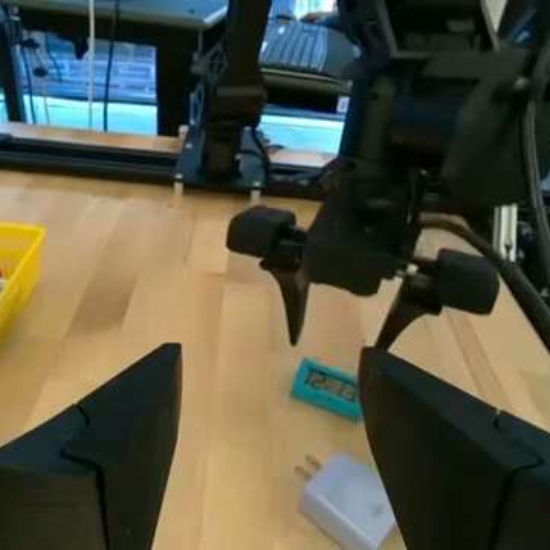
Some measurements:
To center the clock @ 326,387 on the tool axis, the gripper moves 7.5 cm to the right and 17.1 cm down.
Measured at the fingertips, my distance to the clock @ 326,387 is 32.3 cm.
